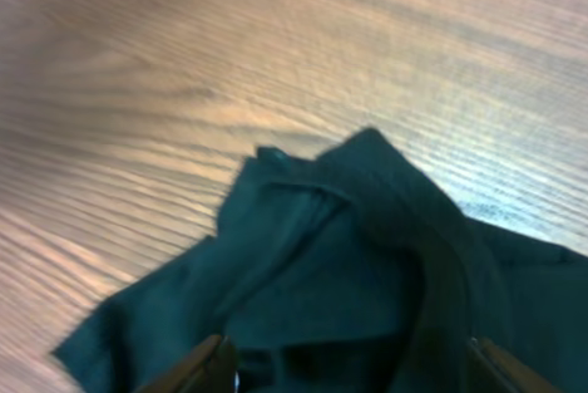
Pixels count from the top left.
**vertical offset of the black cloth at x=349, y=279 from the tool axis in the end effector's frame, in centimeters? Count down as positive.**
3.7

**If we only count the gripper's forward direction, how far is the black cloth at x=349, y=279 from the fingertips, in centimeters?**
8.6

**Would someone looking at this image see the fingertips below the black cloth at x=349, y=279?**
yes

